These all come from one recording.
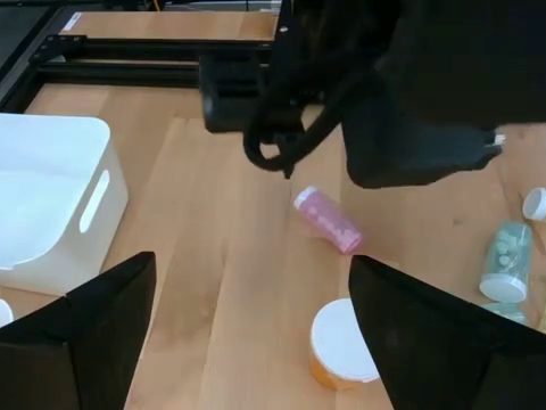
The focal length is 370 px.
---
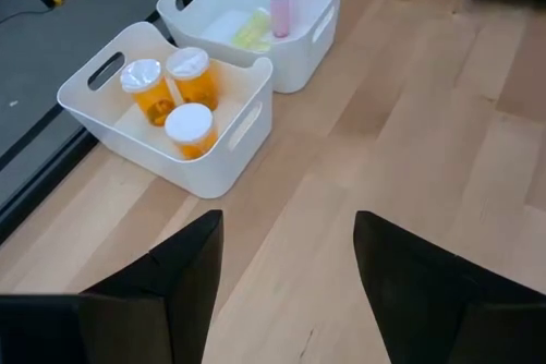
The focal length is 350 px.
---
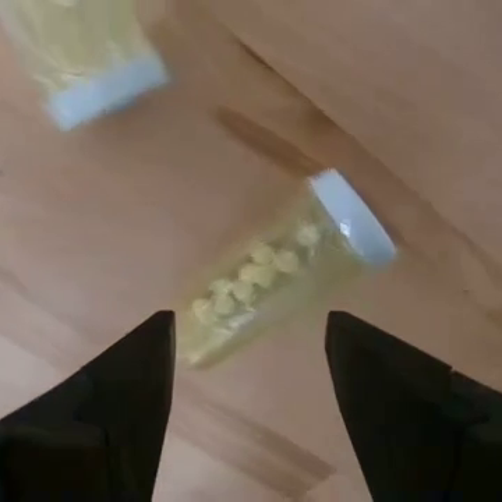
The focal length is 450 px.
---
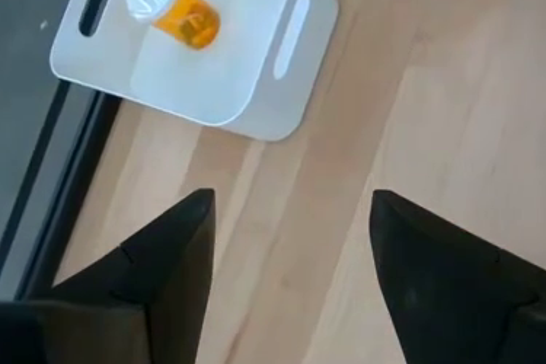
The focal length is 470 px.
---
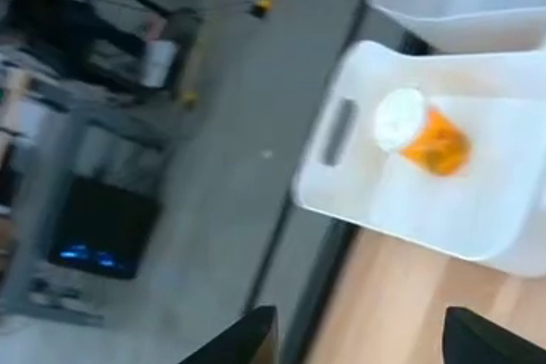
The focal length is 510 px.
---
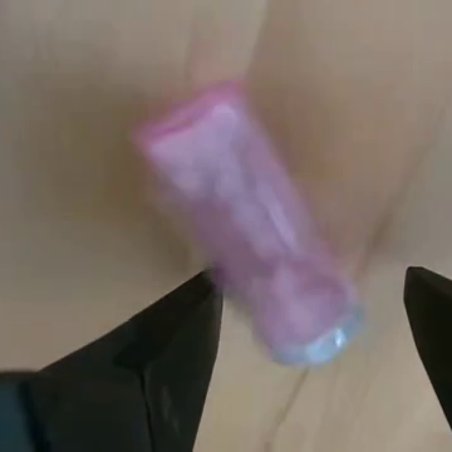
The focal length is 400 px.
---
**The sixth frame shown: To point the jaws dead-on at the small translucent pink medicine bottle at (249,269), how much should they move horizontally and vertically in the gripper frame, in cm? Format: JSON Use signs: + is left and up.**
{"left_cm": 1.6, "up_cm": 1.1}

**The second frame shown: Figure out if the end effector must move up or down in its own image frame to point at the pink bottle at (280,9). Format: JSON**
{"estimate": "up"}

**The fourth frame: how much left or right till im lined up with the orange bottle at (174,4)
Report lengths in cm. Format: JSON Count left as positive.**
{"left_cm": 6.5}

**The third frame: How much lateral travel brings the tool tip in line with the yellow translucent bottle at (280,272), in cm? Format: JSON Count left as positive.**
{"left_cm": -0.7}

